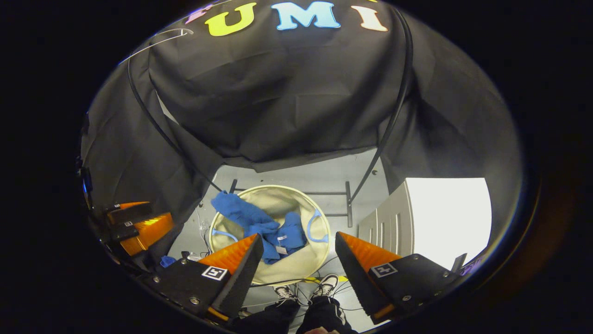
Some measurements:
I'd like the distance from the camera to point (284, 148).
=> Around 41.9in
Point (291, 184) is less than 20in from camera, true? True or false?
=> False
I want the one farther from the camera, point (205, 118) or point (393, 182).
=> Point (393, 182)
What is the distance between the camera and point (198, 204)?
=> Around 41.6in
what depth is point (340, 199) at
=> Around 38.7in
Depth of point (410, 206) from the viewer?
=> Around 11.5in
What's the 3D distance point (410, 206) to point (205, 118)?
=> Around 44.7in
